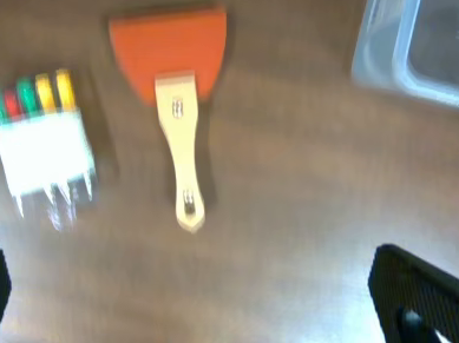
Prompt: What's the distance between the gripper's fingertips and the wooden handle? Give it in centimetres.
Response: 23.7 centimetres.

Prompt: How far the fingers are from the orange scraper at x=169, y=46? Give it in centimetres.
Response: 25.0 centimetres.

